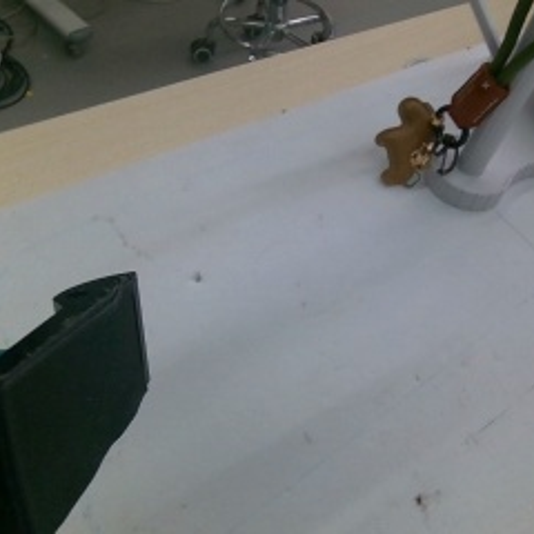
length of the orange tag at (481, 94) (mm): 34
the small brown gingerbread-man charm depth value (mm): 311
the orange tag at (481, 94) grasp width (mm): 22
